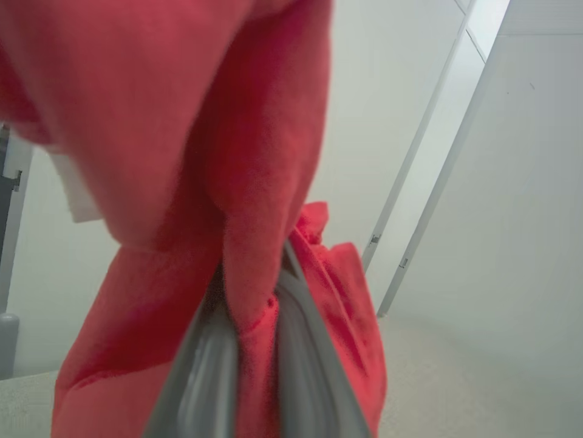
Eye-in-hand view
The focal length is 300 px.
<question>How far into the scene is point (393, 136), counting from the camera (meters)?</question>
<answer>0.94 m</answer>
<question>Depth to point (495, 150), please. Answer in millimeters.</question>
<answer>868 mm</answer>
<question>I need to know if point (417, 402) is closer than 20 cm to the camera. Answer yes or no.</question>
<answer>no</answer>
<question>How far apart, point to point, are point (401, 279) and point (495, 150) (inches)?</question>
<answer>19 in</answer>
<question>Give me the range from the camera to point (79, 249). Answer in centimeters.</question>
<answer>49 cm</answer>
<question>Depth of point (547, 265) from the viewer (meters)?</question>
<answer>0.75 m</answer>
